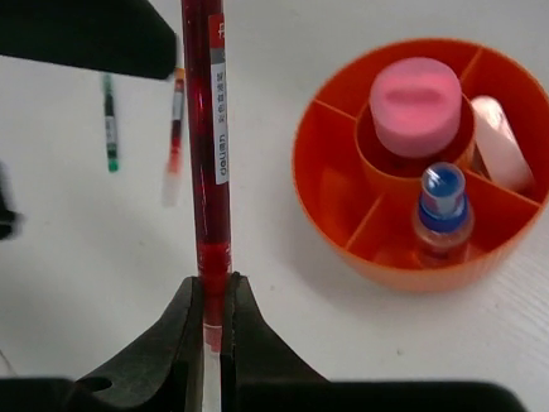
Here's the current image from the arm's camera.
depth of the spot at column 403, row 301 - 0.358m
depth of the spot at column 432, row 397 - 0.033m
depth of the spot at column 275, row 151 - 0.430m
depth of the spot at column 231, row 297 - 0.121m
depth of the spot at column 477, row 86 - 0.318m
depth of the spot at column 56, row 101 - 0.530m
